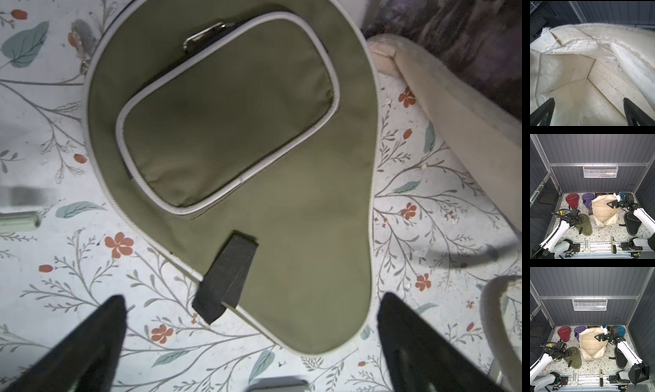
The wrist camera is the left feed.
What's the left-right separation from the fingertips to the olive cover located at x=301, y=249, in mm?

right by 40

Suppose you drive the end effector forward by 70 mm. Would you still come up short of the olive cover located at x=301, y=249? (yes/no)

yes

